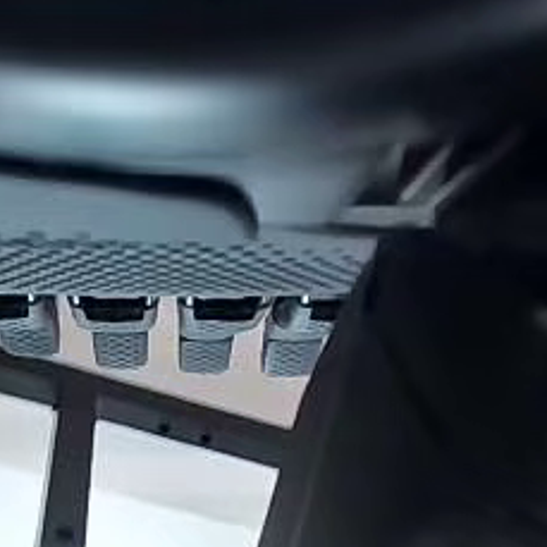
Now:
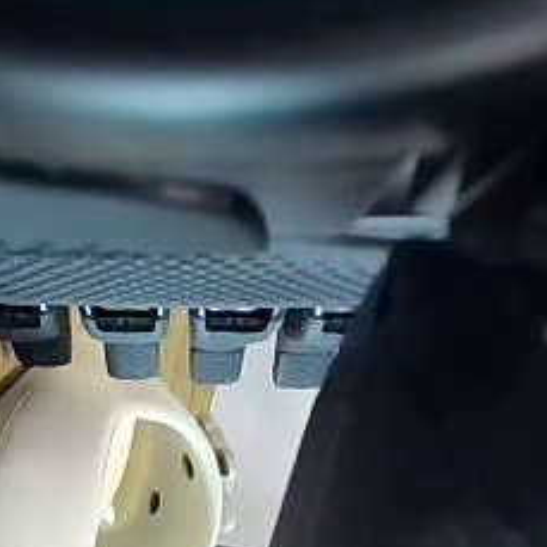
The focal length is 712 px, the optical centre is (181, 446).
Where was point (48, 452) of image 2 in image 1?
out of view
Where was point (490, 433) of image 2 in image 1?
on the gripper
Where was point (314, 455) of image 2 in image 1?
on the gripper
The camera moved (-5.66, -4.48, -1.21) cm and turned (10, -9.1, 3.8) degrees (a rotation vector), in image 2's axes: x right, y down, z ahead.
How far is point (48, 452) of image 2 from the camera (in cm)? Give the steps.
In image 1: out of view, so can't triangulate
Estimated depth ≈ 15.0 cm
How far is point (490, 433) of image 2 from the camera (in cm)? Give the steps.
In image 1: it moves with the camera, so can't triangulate
Estimated depth ≈ 4.9 cm
